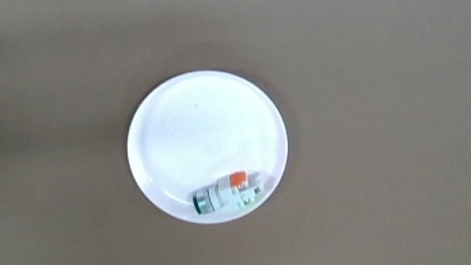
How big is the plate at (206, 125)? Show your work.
True span ≈ 18.4 cm
Edge pixels: (128, 147), (287, 147)
Span in pixels = 287 − 128 = 159 px
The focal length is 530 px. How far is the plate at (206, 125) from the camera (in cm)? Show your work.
Depth = focal length × true span / span in pixels = 530 × 18.4 / 159 = 61.3 cm
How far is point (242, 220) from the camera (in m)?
0.647
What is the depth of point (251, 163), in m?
0.625
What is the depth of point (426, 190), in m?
0.647
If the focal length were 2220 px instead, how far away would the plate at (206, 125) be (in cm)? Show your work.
Depth = focal length × true span / span in pixels = 2220 × 18.4 / 159 = 256.9 cm
